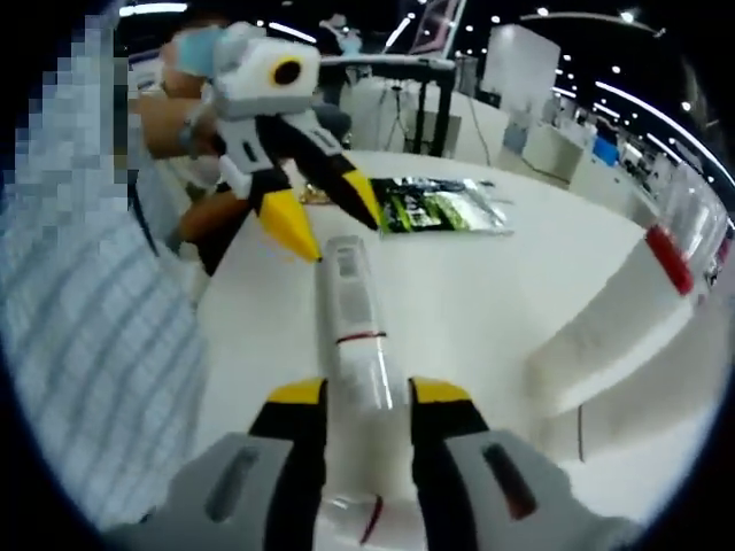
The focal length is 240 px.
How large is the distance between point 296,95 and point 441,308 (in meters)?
0.202

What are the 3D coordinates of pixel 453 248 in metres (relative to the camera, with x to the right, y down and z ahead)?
(0.080, -0.025, 0.217)

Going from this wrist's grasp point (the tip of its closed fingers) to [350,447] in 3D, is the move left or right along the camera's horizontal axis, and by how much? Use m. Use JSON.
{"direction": "left", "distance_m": 0.021}

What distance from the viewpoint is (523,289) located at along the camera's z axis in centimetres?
18.8

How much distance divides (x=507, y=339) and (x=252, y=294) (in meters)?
0.196

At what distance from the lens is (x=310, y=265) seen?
192mm

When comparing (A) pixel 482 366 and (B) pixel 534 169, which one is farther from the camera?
(B) pixel 534 169

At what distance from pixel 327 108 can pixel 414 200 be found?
1.365 metres

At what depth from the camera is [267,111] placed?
145mm

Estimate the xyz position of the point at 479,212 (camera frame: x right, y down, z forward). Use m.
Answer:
(0.134, -0.074, 0.260)

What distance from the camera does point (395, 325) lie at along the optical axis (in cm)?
16.1

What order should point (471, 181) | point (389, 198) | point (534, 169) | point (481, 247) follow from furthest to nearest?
point (534, 169) → point (471, 181) → point (389, 198) → point (481, 247)

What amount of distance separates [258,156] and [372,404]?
6.32 inches

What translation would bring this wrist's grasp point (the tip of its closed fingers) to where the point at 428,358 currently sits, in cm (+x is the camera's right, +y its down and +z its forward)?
(2.8, -0.1, 1.7)

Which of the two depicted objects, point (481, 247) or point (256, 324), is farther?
point (481, 247)

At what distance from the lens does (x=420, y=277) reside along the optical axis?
191 millimetres

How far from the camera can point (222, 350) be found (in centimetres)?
13.6

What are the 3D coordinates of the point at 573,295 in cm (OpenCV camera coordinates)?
(22.0, 2.3, 18.8)

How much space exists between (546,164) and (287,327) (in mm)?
3547

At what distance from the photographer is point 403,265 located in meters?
0.198

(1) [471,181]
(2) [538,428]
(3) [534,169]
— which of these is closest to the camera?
(2) [538,428]

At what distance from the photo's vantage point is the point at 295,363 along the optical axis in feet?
0.449

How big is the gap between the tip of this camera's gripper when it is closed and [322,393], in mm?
46

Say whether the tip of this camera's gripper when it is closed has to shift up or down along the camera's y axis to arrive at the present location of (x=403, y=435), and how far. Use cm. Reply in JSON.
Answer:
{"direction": "down", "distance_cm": 3.4}

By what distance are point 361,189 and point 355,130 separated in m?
1.624

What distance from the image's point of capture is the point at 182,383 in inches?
4.47
